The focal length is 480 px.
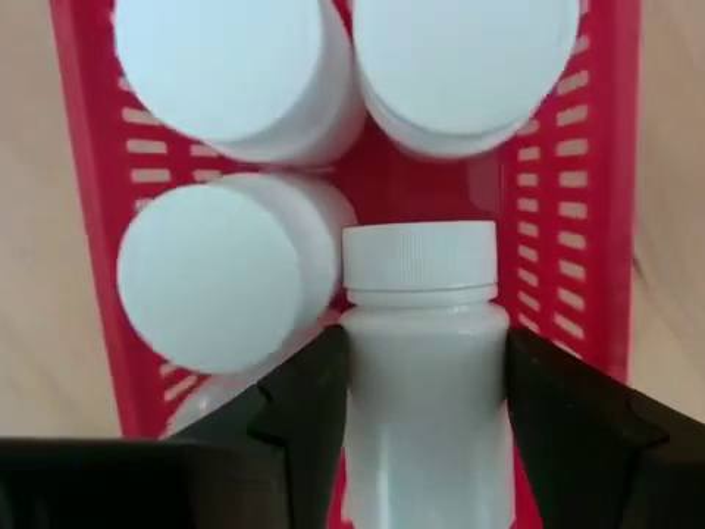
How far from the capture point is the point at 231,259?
86 mm

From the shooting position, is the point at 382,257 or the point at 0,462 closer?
the point at 0,462

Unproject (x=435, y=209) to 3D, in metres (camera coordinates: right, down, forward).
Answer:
(0.027, -0.018, 0.153)

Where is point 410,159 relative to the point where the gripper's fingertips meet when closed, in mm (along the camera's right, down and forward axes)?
(5, -54, 43)

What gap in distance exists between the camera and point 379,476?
0.10m

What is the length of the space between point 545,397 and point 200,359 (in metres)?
0.06

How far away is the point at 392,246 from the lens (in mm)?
96

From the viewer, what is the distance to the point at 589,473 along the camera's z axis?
6.6 cm

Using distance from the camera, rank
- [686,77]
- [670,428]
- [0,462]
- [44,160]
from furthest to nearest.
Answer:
[44,160] → [686,77] → [670,428] → [0,462]

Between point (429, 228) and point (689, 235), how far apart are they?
0.10 metres

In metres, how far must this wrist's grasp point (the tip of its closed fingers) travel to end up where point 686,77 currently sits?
0.12

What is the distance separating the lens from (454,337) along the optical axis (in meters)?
0.09

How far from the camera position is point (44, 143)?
16.4 centimetres

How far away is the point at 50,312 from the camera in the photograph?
6.84 inches

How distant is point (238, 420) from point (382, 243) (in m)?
0.05

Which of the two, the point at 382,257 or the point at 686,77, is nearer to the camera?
the point at 382,257

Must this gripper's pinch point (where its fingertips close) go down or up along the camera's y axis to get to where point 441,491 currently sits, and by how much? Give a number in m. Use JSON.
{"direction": "down", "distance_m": 0.026}

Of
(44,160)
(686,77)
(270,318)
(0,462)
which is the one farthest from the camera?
(44,160)

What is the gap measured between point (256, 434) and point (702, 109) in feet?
0.52

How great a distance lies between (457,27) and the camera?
7.6 cm

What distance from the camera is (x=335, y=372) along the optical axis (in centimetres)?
9.1

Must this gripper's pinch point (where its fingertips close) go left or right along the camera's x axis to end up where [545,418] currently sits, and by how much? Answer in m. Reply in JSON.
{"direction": "right", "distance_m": 0.019}

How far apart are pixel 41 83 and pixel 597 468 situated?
19.1 centimetres

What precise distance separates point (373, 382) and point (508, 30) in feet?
0.23

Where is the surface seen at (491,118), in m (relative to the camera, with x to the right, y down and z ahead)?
(0.023, -0.024, 0.078)

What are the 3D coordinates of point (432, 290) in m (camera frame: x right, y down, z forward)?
(0.016, 0.005, 0.096)

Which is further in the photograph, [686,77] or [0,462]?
[686,77]
